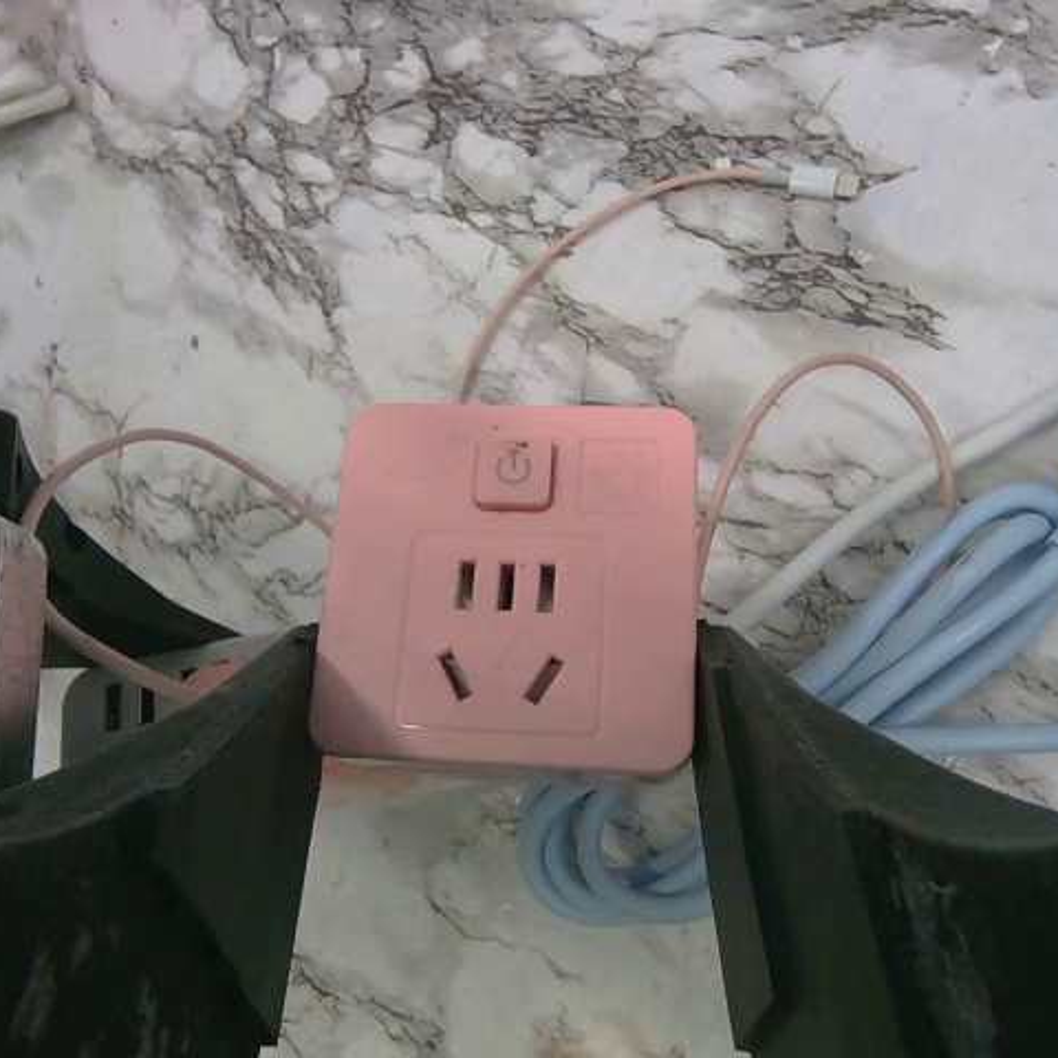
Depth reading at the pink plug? 0.137m
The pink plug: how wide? 0.057m
